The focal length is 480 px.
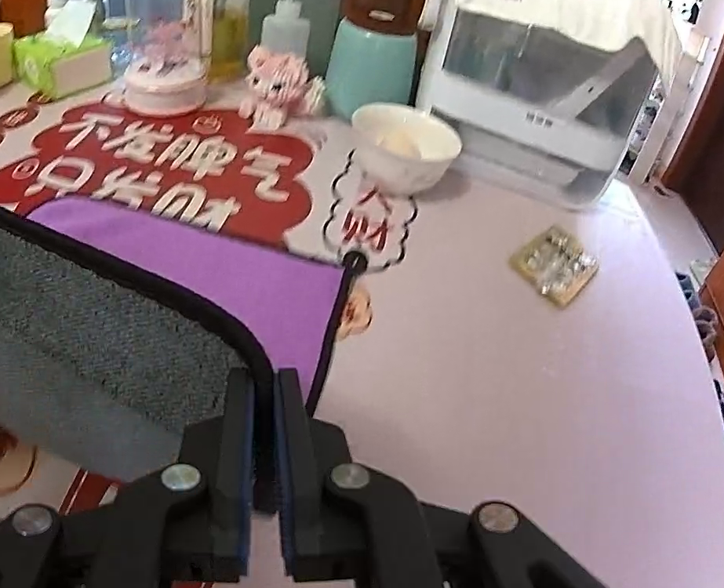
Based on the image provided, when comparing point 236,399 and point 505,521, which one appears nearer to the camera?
point 505,521

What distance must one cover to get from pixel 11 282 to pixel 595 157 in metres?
0.556

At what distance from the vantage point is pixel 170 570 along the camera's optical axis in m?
0.063

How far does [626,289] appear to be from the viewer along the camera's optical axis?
48.0 cm

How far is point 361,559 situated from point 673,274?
62.2 centimetres

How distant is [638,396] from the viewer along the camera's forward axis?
1.238ft

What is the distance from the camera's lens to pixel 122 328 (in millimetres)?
127

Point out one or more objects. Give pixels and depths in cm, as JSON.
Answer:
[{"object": "pink printed tablecloth", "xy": [534, 384], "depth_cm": 36.0}]

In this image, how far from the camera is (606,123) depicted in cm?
47.0

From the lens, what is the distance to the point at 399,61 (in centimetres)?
53.0

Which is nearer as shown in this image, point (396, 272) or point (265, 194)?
point (396, 272)

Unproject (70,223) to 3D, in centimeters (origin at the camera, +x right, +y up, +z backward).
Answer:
(-24.5, 5.9, -35.0)

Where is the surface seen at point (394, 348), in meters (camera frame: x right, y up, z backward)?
(0.024, -0.040, -0.354)

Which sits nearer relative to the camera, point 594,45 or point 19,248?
point 19,248

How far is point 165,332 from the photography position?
124 millimetres

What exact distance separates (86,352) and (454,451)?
0.243 meters

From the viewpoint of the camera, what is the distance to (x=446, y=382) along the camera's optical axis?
1.124 feet

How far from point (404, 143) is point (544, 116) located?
0.525 feet
